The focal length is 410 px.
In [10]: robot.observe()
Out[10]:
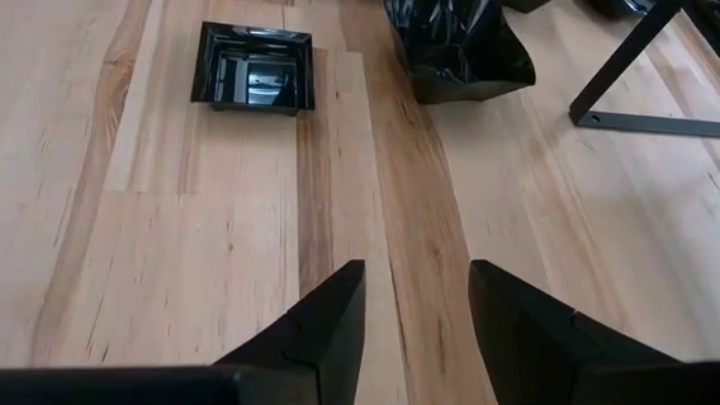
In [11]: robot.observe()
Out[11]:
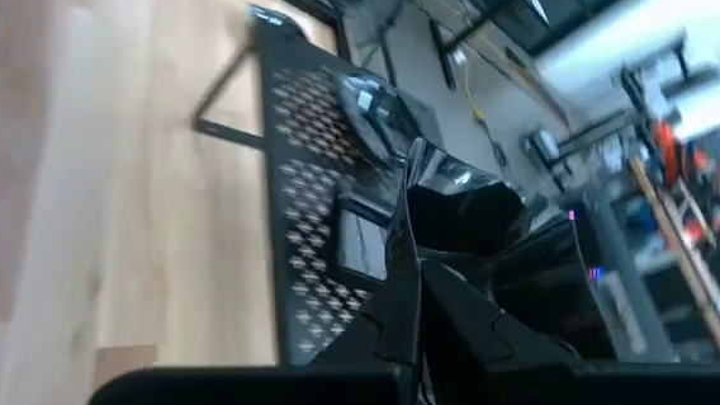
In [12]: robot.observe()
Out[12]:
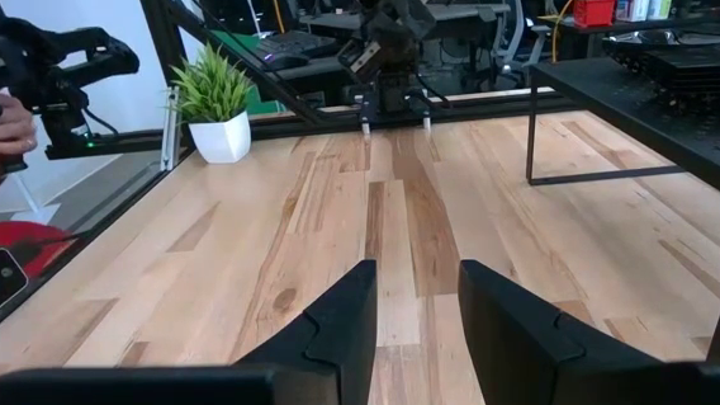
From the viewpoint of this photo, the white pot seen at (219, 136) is 0.634 meters away.
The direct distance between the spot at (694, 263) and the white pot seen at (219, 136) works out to 0.595 meters.
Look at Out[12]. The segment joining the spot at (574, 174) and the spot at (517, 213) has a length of 0.121 meters.
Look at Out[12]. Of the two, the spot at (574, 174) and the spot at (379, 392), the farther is the spot at (574, 174).
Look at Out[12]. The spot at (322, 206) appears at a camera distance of 0.499 meters.
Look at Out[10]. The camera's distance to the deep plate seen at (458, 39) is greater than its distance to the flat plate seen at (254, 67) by 0.048 meters.
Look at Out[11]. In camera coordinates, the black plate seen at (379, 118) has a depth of 0.337 meters.
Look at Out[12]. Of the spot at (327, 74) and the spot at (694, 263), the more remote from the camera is the spot at (327, 74).
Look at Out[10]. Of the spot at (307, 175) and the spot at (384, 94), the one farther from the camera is the spot at (384, 94).
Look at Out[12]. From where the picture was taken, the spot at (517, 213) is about 0.429 meters away.
